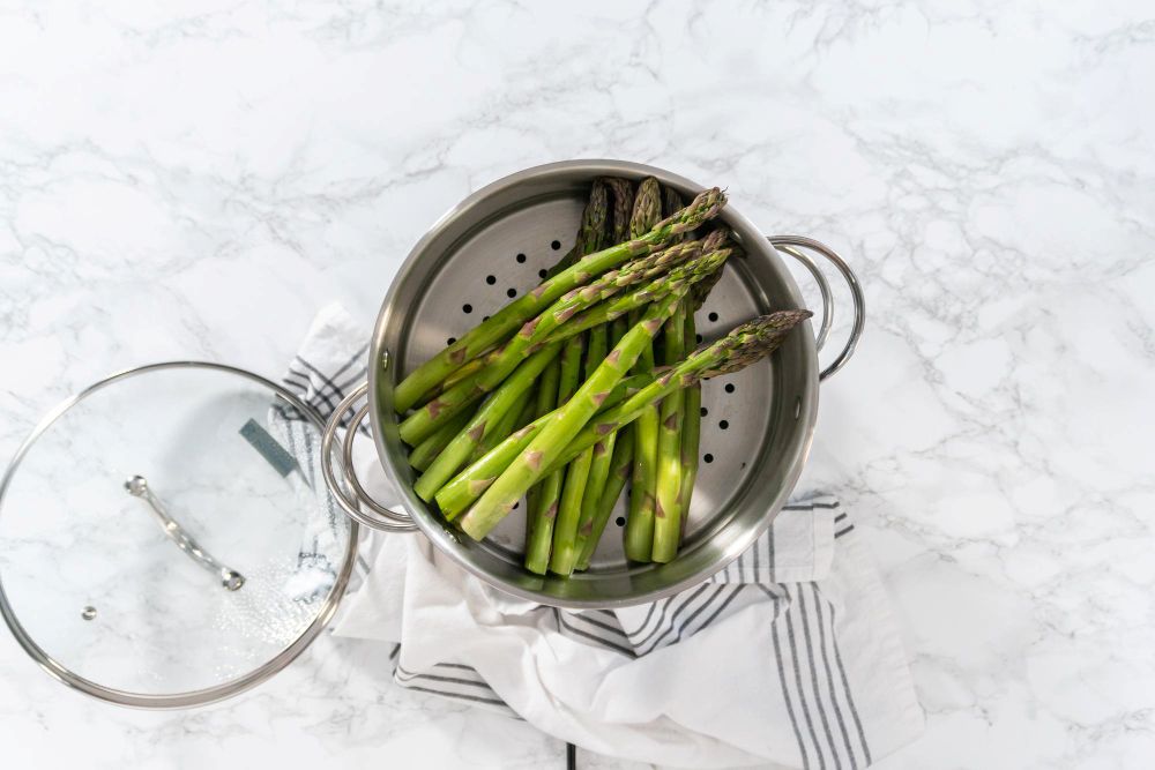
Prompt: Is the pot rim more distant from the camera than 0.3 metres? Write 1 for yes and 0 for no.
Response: 1

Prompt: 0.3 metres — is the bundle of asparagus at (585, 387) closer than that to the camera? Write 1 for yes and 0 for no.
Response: 0

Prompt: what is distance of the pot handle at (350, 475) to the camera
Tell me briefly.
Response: Somewhere near 0.618 metres.

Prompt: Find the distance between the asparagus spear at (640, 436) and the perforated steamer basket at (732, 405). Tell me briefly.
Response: It comes to 0.064 metres.

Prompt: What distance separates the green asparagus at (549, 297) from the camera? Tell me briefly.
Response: 0.619 metres.

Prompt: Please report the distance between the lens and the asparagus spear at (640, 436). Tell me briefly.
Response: It's roughly 0.636 metres from the lens.

